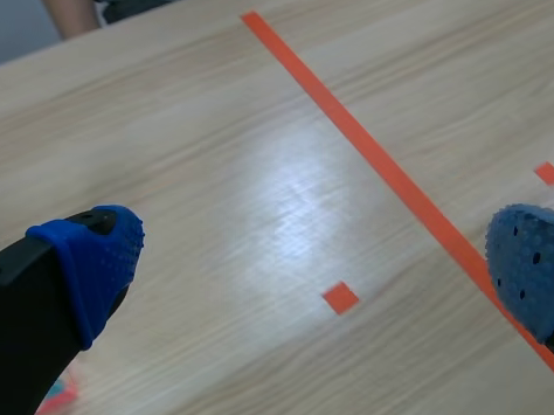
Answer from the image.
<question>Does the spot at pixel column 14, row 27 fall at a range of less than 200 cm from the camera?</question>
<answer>Yes.</answer>
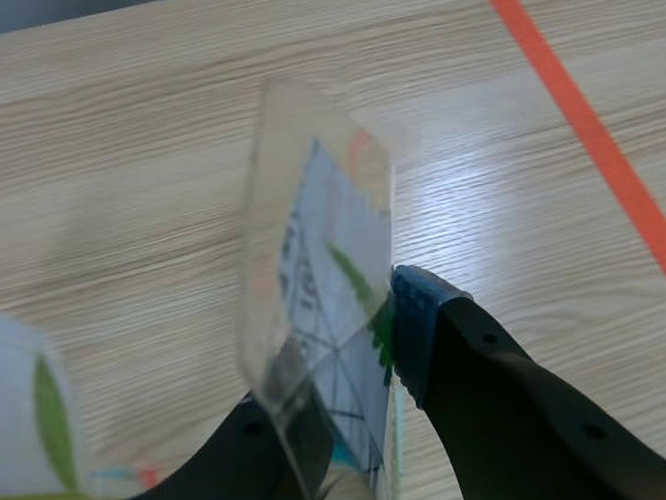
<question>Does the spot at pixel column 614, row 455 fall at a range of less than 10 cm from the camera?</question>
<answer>Yes.</answer>
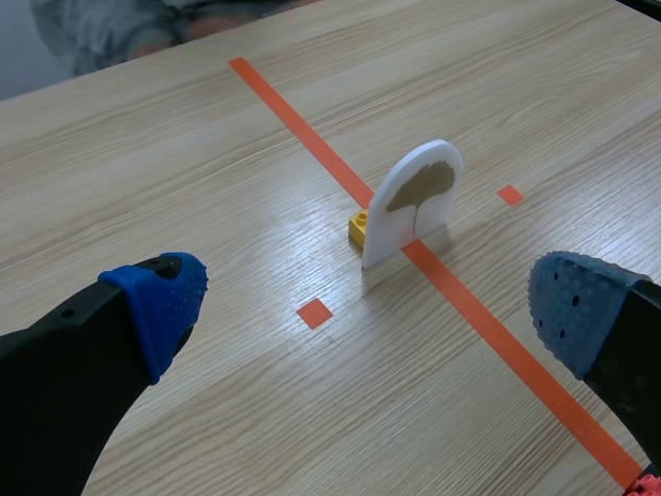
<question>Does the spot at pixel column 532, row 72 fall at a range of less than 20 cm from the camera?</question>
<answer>No.</answer>
